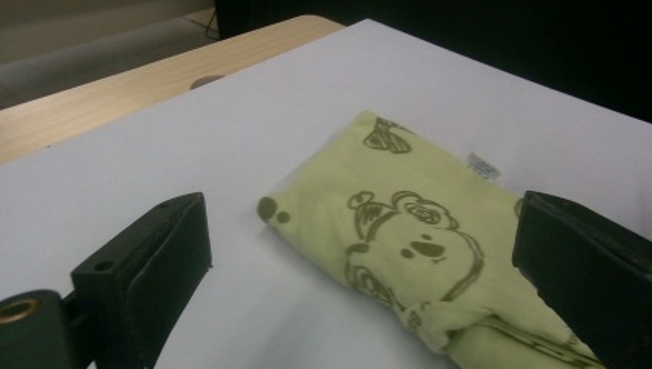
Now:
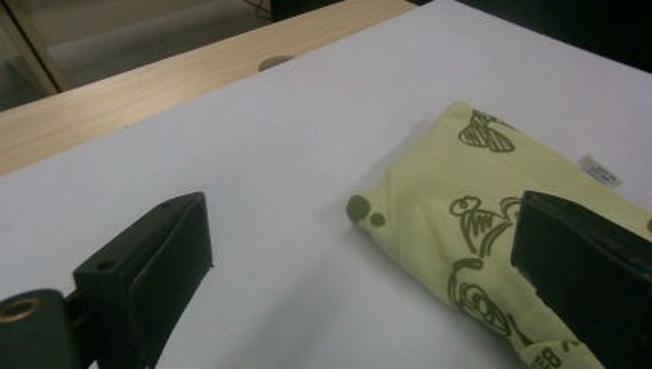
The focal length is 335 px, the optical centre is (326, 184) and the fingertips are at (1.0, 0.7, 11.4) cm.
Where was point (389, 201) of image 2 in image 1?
[294, 200]
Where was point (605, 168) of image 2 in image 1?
[487, 162]
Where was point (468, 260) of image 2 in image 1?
[356, 245]
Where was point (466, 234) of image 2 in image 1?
[357, 223]
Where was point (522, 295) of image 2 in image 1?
[396, 270]
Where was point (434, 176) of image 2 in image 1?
[336, 176]
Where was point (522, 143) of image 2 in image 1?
[417, 145]
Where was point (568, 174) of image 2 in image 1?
[455, 169]
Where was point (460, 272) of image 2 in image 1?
[351, 257]
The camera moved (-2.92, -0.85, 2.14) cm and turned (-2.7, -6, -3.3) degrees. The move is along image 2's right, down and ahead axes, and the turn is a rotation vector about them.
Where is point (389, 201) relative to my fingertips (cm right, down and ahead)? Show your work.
Match in image 1: (294, 200)
Lens distortion: small
Without the rotation = (294, 200) rotated by (2.7, 6, 3.3) degrees = (329, 183)
Parallax in x = 329 - 389 = -60 px
Pixels from centre = 329 - 326 = 3 px
Depth = (focal length * move right - pixels from centre * move ahead) / parallax = (335 * (-2.92) - 3 * 2.14) / (-60) = (-978.2 - 6.42) / (-60) = -984.62 / (-60) = 16.4 cm
Right of the camera = (x - centre x) * depth / focal length = (389 - 326) * 16.4 / 335 = 3.1 cm
Down from the camera = (y - centre y) * depth / focal length = (201 - 184) * 16.4 / 335 = 0.8 cm
From the fingertips = (right, down, depth) - fingertips = (3.1, 0.8, 16.4) - (1.0, 0.7, 11.4) = (2.1, 0.1, 5.0) cm
Between the fingers? no
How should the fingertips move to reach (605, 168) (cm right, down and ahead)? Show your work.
Match in image 1: (487, 162)
Lens distortion: small
Without the rotation = (487, 162) rotated by (2.7, 6, 3.3) degrees = (535, 155)
Parallax in x = 535 - 605 = -70 px
Pixels from centre = 535 - 326 = 209 px
Depth = (focal length * move right - pixels from centre * move ahead) / parallax = (335 * (-2.92) - 209 * 2.14) / (-70) = (-978.2 - 447.26) / (-70) = -1425.46 / (-70) = 20.4 cm
Right of the camera ~ 17.2 cm
Down from the camera ~ -1.0 cm
From the fingertips = (right, down, depth) - fingertips = (17.2, -1.0, 20.4) - (1.0, 0.7, 11.4) = (16.2, -1.7, 9.0) cm
Between the fingers? no
